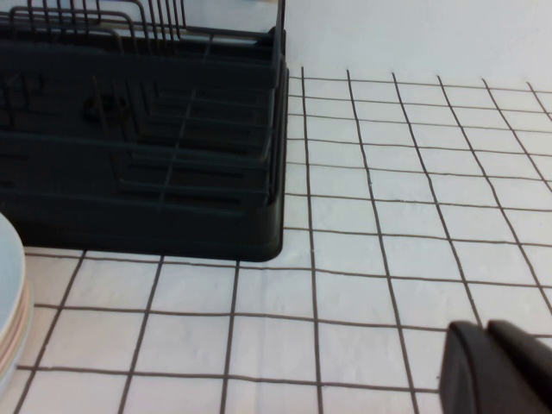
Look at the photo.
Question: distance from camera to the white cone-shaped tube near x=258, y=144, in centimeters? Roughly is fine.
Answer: No white cone-shaped tube in view.

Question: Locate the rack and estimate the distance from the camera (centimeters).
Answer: x=172, y=172, 41 cm

